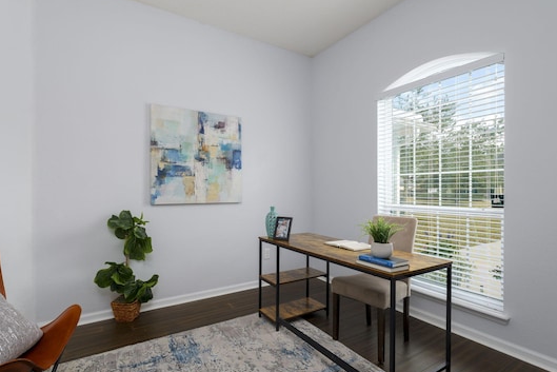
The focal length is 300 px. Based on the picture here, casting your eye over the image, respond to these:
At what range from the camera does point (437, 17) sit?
102 inches

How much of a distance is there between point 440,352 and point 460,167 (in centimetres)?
143

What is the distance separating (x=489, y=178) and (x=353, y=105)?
1594mm

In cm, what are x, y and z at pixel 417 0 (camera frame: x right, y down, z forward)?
(127, -170, 274)

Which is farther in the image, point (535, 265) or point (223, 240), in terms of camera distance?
point (223, 240)

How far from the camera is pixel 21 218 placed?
231cm

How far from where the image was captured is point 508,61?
2.18 meters

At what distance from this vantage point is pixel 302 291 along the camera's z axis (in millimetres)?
3411

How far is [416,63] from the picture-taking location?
277 cm

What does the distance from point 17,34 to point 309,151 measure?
10.4ft

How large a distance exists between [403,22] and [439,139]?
1.19 metres

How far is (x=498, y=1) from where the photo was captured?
7.28ft

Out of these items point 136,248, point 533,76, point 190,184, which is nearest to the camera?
point 533,76

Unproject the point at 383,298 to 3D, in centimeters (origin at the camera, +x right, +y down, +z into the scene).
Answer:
(70, 76, 203)

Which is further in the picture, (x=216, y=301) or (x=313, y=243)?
(x=216, y=301)

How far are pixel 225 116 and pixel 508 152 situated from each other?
8.45 feet

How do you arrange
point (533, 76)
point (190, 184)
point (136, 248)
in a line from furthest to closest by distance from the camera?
point (190, 184) → point (136, 248) → point (533, 76)

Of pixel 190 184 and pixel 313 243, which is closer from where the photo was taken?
pixel 313 243

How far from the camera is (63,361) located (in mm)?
1993

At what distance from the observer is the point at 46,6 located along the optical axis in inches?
95.7

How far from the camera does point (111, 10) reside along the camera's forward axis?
8.90 feet

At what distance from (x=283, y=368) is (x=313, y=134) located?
2.85m

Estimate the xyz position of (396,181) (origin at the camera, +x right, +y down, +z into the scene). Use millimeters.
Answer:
(1208, -45, 3095)
